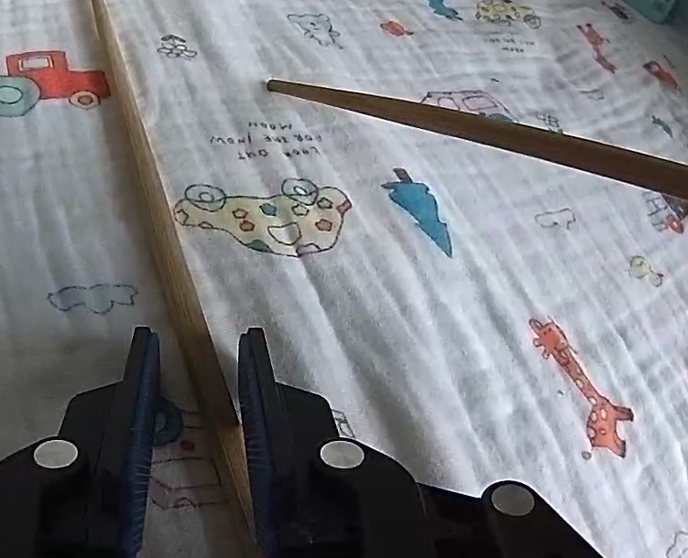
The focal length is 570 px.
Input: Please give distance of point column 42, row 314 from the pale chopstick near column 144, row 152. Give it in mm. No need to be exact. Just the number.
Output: 57
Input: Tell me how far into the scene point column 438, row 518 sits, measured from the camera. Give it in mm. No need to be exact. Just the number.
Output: 79
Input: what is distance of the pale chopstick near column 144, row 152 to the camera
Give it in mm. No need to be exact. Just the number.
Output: 151
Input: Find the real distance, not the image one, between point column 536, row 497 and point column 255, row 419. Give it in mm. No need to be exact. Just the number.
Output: 48
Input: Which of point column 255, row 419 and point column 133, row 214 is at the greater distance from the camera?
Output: point column 133, row 214
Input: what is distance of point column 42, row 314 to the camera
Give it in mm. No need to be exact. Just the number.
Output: 120
